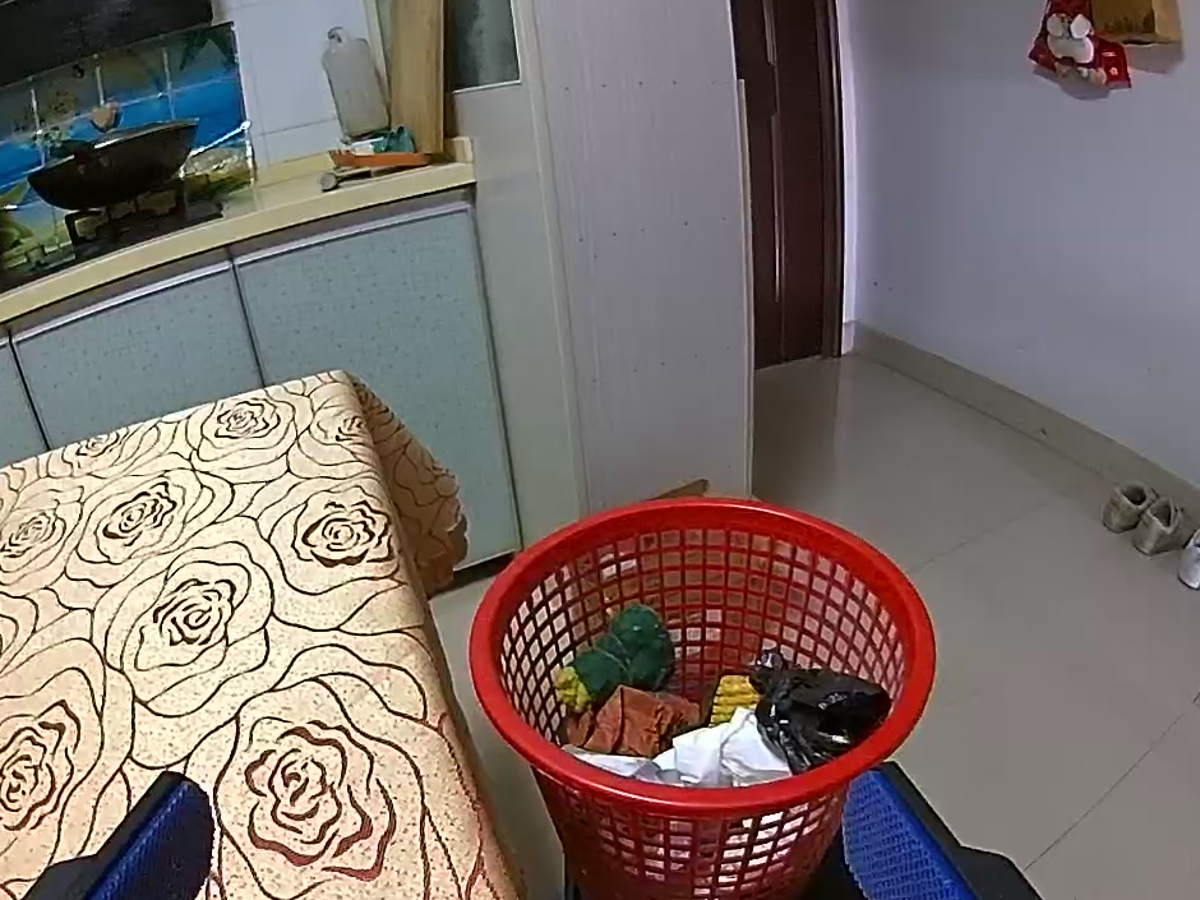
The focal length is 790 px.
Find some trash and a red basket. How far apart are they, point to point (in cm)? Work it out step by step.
Trash: at (637, 652), depth ≈ 41.7 cm
Red basket: at (679, 867), depth ≈ 31.1 cm
Offset in the image plane ≈ 8.0 cm
Depth offset = 41.7 - 31.1 = 10.6 cm
Total distance = √(offset in the image plane² + depth offset²) = √(8.0² + 10.6²) = 13.3 cm
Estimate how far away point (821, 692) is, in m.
0.297
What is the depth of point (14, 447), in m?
1.013
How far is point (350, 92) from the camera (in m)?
1.374
